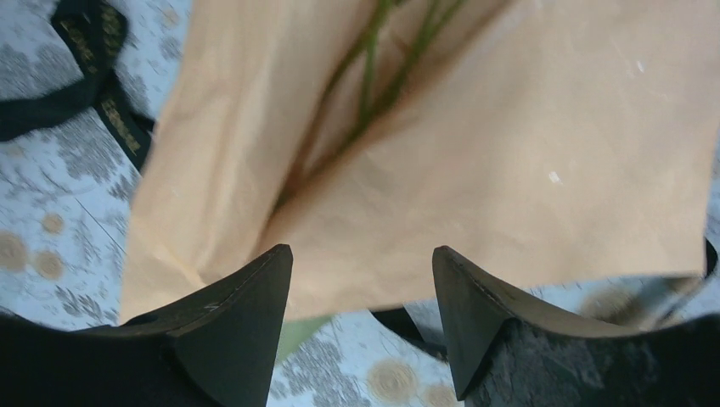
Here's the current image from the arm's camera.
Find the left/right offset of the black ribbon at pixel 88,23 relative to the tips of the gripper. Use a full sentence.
Compared with the fingertips, the black ribbon at pixel 88,23 sits off to the side by 0.212 m to the left.

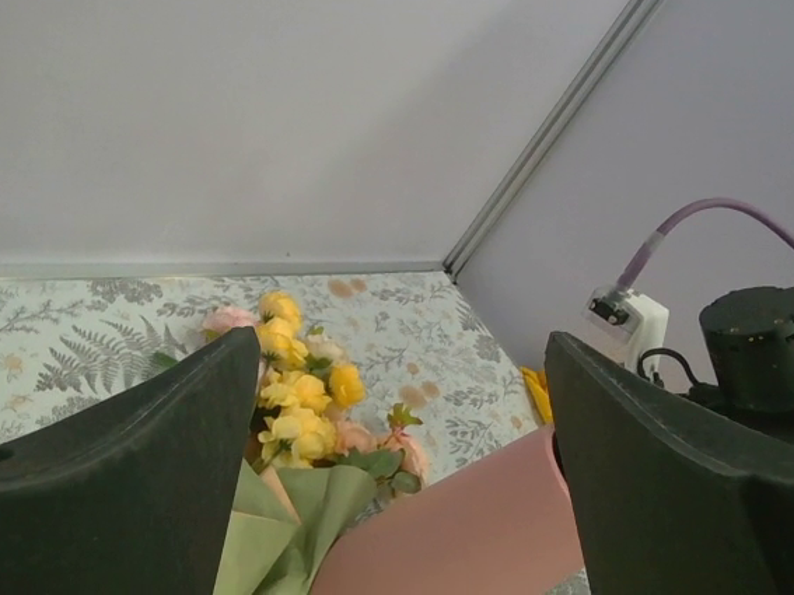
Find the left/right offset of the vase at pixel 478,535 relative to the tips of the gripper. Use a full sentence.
Compared with the fingertips, the vase at pixel 478,535 sits off to the side by 0.048 m to the right.

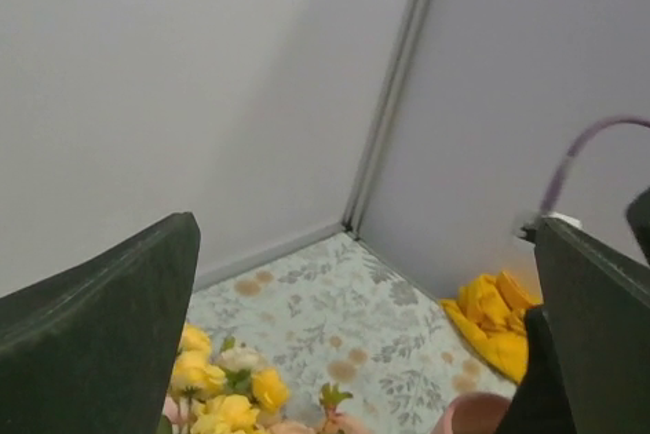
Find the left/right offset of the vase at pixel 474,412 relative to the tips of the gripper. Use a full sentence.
Compared with the fingertips, the vase at pixel 474,412 sits off to the side by 0.080 m to the right.

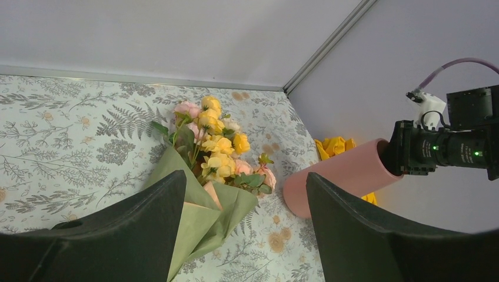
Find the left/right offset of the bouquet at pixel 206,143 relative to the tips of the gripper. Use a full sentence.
Compared with the fingertips, the bouquet at pixel 206,143 sits off to the side by 0.091 m to the left.

